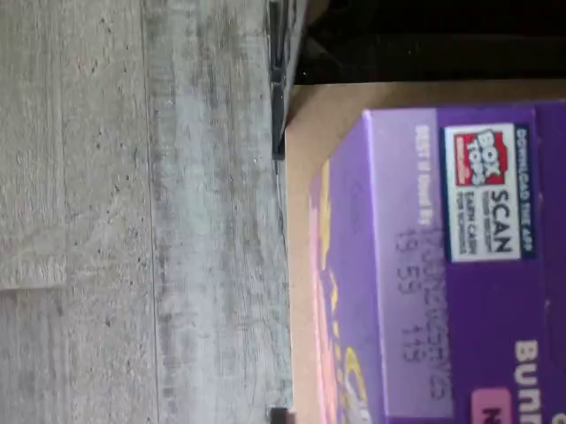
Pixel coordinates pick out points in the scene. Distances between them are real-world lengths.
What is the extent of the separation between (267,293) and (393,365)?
274 mm

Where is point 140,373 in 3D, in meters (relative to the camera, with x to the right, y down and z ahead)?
(-0.101, 0.102, 0.360)

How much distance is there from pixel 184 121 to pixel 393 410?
0.30 meters

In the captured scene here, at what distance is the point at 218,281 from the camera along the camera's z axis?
36.6 centimetres

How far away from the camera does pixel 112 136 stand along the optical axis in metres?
0.36

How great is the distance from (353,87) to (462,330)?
22.6 centimetres

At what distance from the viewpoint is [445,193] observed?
9.7cm

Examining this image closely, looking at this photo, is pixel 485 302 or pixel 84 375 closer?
pixel 485 302

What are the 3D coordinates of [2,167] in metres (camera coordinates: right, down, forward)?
(-0.192, -0.036, 0.358)

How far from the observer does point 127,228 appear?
1.190ft

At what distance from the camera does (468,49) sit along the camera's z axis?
0.25 meters

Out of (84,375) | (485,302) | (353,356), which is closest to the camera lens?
(485,302)

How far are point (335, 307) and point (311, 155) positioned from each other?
155 millimetres

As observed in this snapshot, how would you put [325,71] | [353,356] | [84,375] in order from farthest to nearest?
[84,375]
[325,71]
[353,356]

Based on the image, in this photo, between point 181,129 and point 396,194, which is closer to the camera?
point 396,194

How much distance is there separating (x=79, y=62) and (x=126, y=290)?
6.21 inches

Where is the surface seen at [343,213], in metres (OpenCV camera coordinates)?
(0.013, -0.002, 0.135)

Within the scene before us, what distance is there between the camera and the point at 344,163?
0.428ft

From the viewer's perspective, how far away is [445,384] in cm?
9.7

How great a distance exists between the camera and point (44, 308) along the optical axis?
0.36 meters

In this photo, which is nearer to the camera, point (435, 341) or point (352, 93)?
point (435, 341)

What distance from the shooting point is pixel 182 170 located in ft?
1.20

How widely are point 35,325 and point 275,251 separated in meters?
0.17
